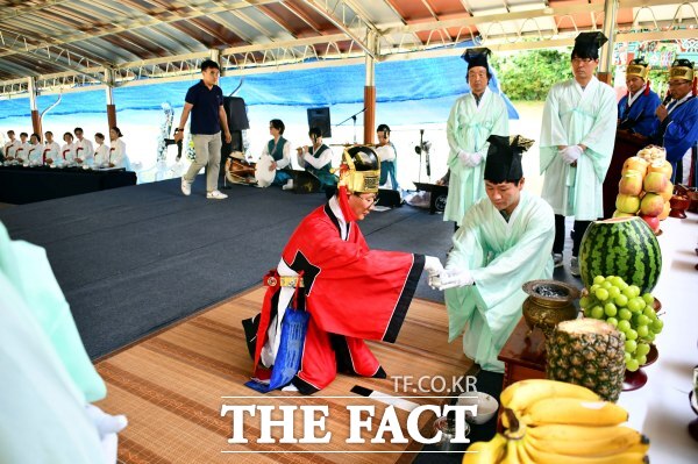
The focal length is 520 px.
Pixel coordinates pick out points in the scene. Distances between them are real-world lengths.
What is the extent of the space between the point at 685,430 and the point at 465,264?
4.45 ft

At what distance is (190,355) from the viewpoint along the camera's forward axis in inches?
111

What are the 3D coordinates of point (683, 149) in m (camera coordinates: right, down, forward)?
(2.83, -0.70, 4.39)

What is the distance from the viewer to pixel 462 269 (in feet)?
7.22

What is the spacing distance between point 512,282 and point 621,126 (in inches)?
133

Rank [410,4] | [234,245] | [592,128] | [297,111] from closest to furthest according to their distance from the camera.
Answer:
[592,128] → [234,245] → [410,4] → [297,111]

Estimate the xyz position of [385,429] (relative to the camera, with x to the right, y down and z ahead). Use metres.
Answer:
(0.15, 0.82, 2.15)

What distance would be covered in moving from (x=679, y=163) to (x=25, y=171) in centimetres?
1082

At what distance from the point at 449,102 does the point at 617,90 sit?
2281mm

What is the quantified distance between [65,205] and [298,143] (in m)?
4.68

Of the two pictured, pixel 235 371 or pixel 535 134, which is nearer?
pixel 235 371

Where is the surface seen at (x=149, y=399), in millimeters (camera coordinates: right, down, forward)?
(-916, 769, 2377)

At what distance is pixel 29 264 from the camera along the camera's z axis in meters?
0.65

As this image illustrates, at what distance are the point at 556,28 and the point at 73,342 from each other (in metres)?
7.74

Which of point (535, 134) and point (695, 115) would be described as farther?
point (535, 134)

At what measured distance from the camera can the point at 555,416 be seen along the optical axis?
892mm

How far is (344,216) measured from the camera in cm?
243

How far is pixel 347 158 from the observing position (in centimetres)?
235

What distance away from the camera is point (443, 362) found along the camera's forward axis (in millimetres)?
2744

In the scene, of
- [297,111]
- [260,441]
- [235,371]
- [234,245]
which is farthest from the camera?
[297,111]

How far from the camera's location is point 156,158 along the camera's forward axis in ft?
41.9

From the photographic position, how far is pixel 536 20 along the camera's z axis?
7.20 metres

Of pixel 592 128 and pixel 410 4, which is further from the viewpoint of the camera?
pixel 410 4
